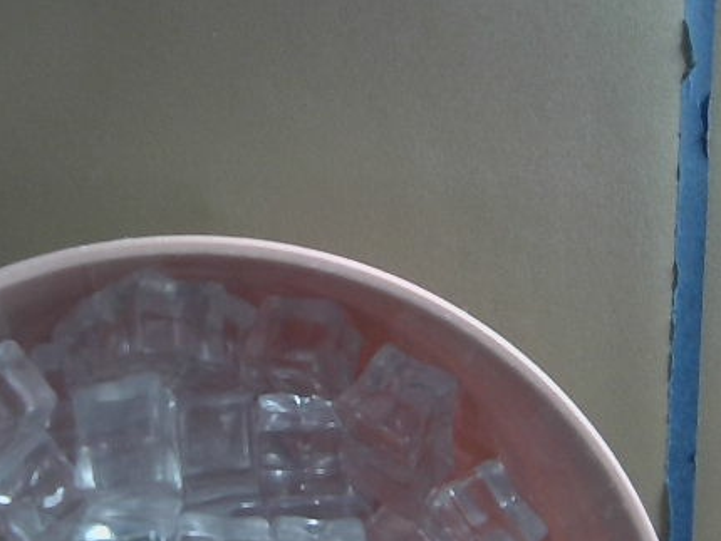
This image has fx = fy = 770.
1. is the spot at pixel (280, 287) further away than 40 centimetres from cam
Nope
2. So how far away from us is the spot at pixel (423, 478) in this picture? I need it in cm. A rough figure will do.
Around 21 centimetres
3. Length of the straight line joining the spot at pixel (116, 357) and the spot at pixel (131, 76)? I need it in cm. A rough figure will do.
Around 10 centimetres
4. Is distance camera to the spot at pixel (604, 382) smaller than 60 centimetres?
Yep
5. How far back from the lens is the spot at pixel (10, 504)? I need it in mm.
Around 180 millimetres
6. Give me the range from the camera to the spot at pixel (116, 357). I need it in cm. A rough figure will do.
Around 18 centimetres
